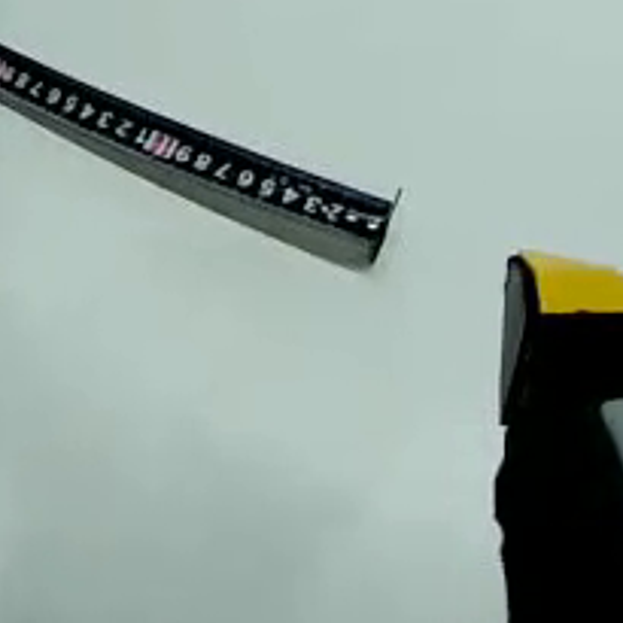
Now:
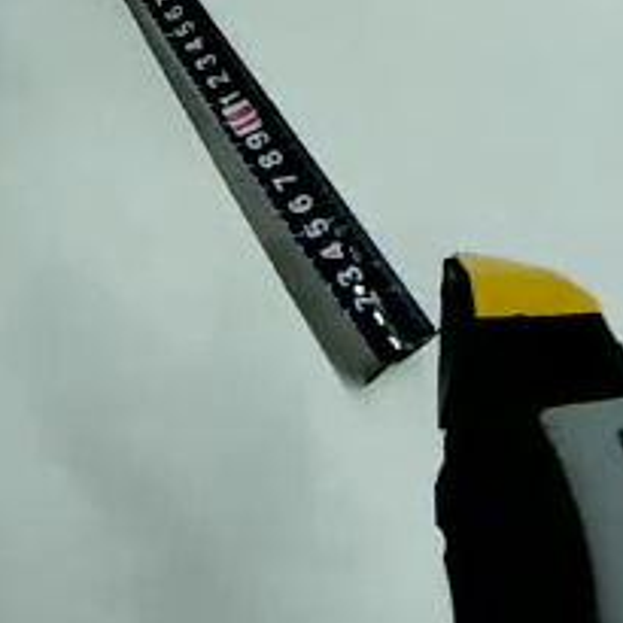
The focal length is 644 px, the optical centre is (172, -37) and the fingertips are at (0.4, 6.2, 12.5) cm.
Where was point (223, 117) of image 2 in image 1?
[147, 151]
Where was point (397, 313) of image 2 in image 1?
[361, 207]
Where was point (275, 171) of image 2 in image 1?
[211, 168]
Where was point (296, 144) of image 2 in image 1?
[214, 141]
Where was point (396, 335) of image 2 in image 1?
[371, 220]
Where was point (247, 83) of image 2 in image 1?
[148, 118]
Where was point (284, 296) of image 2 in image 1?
[266, 241]
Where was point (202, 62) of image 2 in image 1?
[102, 121]
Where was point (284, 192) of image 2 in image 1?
[228, 178]
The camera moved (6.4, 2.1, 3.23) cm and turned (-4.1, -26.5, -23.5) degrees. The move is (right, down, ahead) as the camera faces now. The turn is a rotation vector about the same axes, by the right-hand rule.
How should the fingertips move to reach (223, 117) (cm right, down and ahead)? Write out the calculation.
In image 1: (147, 151)
Lens distortion: small
Without the rotation = (147, 151) rotated by (4.1, 26.5, 23.5) degrees = (380, 149)
Shift in x = 380 - 223 = 157 px
Pixels from centre = 380 - 172 = 208 px
Depth = (focal length * move right - pixels from centre * move ahead) / shift = (644 * 6.4 - 208 * 3.23) / 157 = (4121.6 - 671.84) / 157 = 3449.76 / 157 = 22.0 cm
Right of the camera: about 1.8 cm
Down from the camera: about 5.4 cm
Offset = (right, down, depth) - fingertips = (1.8, 5.4, 22.0) - (0.4, 6.2, 12.5) = (1.4, -0.8, 9.5) cm
Is that point where the fingertips would close? no
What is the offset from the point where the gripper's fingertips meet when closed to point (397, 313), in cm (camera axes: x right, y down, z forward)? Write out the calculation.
In image 1: (361, 207)
Lens distortion: too large to triangulate
Estimated depth: about 16.2 cm
Right of the camera: about 6.7 cm
Down from the camera: about 10.4 cm
Offset = (right, down, depth) - fingertips = (6.7, 10.4, 16.2) - (0.4, 6.2, 12.5) = (6.3, 4.2, 3.7) cm
Is that point where the fingertips would close? no
